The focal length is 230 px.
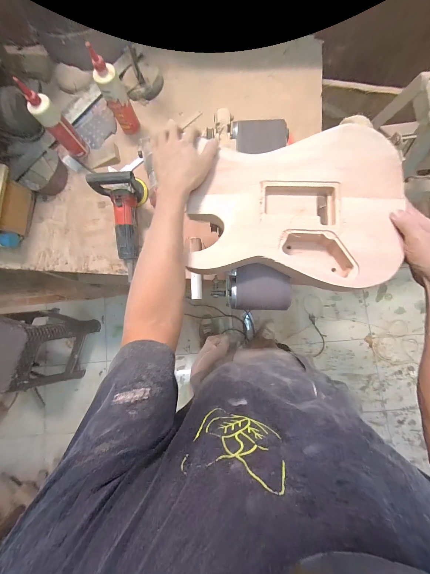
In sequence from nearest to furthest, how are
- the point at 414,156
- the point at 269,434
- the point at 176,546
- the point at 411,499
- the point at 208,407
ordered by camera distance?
1. the point at 176,546
2. the point at 411,499
3. the point at 269,434
4. the point at 208,407
5. the point at 414,156

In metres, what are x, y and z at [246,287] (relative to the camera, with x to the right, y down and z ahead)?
(0.059, 0.000, 0.429)

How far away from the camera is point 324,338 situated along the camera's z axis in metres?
1.329

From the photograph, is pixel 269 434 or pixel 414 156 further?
pixel 414 156

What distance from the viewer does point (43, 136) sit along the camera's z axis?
0.760 metres

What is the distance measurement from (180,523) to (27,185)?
1.021 meters

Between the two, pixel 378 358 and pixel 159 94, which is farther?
pixel 378 358

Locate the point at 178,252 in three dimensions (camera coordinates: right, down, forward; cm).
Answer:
(-5.8, -5.5, 35.7)

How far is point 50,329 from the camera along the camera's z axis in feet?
3.672

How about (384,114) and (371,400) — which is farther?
(371,400)

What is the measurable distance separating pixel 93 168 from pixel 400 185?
87.5 cm

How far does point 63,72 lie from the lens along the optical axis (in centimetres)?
82.5

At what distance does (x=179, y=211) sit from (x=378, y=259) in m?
0.336

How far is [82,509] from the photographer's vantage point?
0.486ft

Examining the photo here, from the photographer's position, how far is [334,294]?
4.485ft

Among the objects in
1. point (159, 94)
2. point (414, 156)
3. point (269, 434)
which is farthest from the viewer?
point (159, 94)

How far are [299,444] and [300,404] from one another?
7.7 centimetres

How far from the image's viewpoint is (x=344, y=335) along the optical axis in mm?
1331

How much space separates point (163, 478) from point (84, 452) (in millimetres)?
69

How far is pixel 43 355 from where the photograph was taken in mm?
1389

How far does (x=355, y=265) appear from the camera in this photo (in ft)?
1.224

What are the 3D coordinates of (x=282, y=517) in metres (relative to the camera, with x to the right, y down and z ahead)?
(0.045, 0.155, 0.151)

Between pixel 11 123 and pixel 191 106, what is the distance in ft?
1.939
